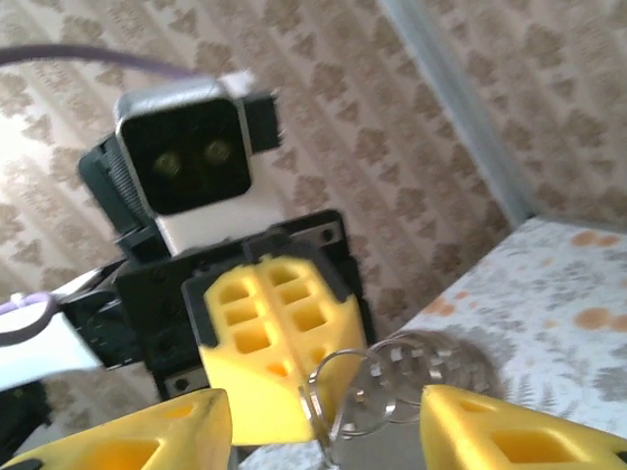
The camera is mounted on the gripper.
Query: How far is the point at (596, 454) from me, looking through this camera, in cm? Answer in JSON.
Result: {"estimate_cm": 6.1}
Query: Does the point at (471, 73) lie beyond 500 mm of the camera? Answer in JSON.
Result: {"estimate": true}
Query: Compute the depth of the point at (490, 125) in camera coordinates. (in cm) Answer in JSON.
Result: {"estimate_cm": 80.5}
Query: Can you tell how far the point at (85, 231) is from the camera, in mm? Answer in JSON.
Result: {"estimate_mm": 714}
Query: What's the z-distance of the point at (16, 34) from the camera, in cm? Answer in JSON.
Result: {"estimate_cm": 64.8}
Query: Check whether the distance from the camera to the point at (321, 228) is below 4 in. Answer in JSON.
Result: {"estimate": false}
